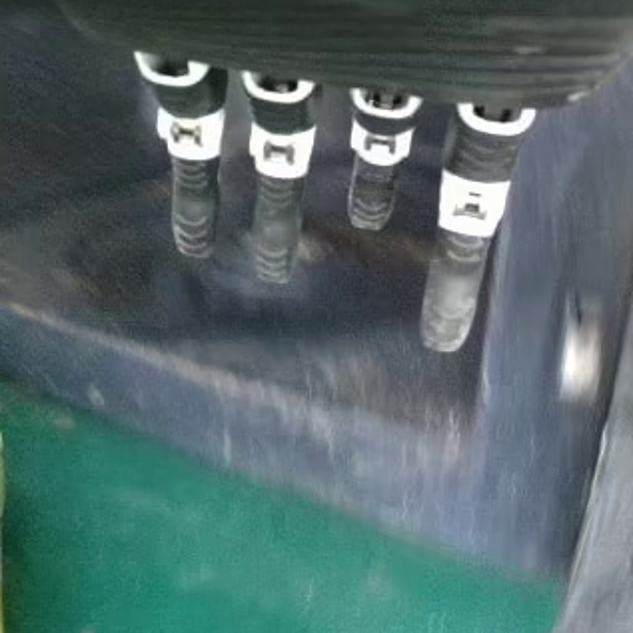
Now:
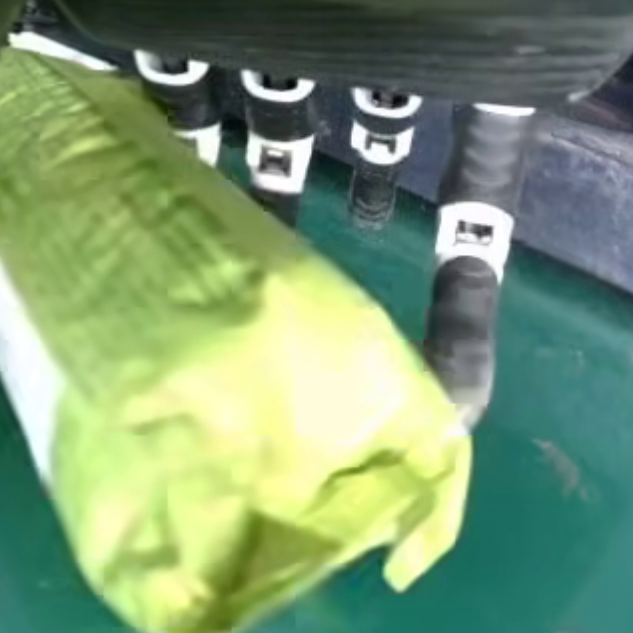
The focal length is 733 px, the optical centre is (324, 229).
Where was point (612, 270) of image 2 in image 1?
[344, 500]
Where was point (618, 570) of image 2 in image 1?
out of view
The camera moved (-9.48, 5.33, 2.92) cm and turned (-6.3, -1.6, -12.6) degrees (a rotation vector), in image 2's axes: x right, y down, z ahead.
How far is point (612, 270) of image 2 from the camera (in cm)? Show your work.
Match in image 1: (344, 500)
Lens distortion: too large to triangulate
Depth ~ 22.0 cm
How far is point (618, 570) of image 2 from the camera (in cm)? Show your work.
Match in image 1: out of view, so can't triangulate
Depth ~ 12.0 cm
